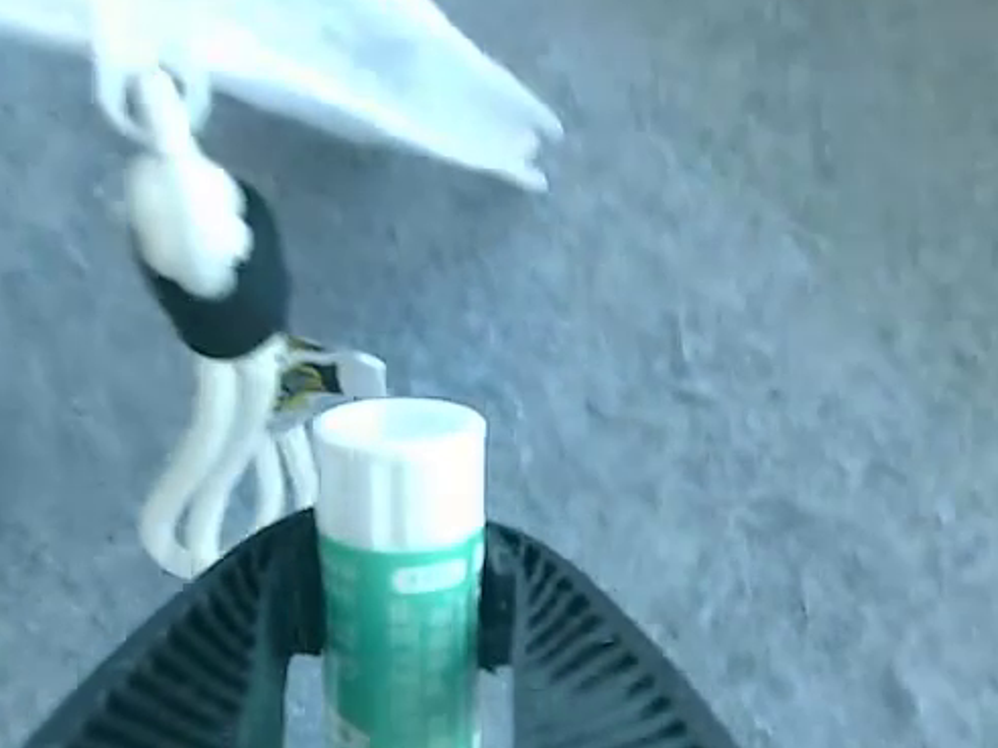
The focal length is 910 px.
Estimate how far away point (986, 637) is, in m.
0.234
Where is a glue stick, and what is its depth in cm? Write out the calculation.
Location: (401, 649)
Opposite edges: (326, 624), (478, 624)
Size in pixels = 478 − 326 = 152 px
True size ≈ 1.9 cm
Depth = focal length × true size ÷ size in pixels = 910 × 1.9 ÷ 152 = 11.4 cm
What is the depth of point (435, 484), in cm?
10.7
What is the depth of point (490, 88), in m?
0.289
